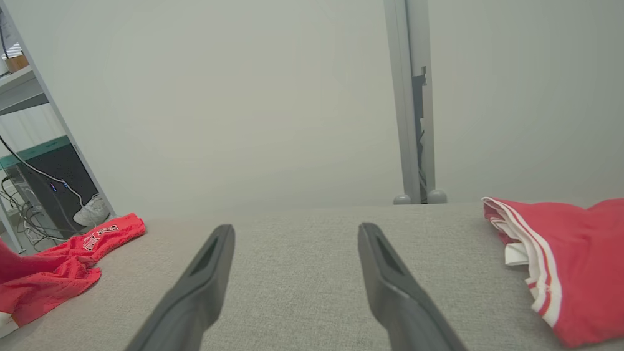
the spot at 178,31 vs the spot at 348,211, which is further away Answer: spot at 178,31
Of the spot at 8,343 and the spot at 327,105, which one is farther from the camera? Answer: spot at 327,105
How far off is the spot at 186,148 from whoever took this picture in mm? Answer: 810
What's the additional depth of the spot at 83,26 compared with the spot at 375,50 in mm? Answer: 142
If I drew a straight line from the spot at 348,211 to the spot at 178,31, how long would it be in mm? Answer: 568
